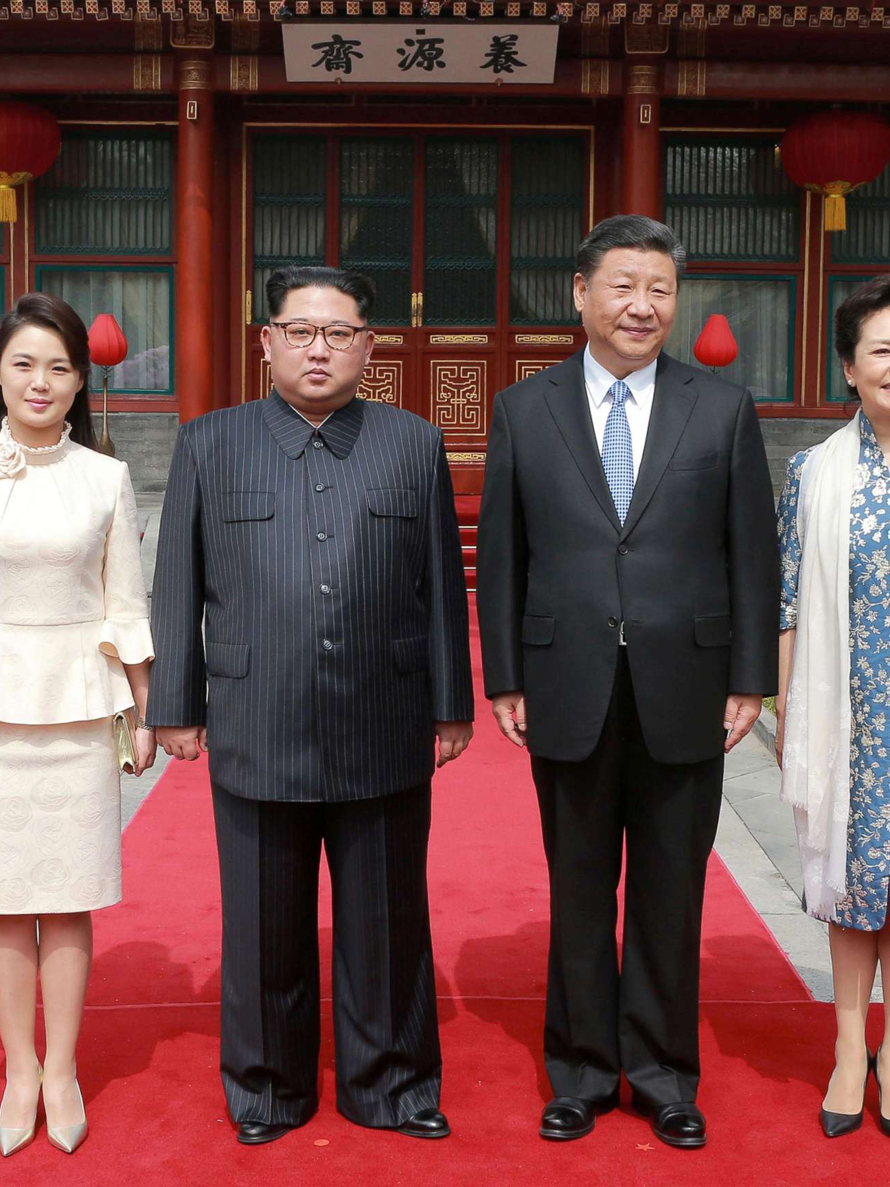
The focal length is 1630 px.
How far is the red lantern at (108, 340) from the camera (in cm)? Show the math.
Edges: (108, 313), (108, 368)
Physical span ≈ 38.8 cm
Span in pixels = 368 - 313 = 55 px
Distance = focal length × physical span / span in pixels = 1630 × 38.8 / 55 = 1149.9 cm
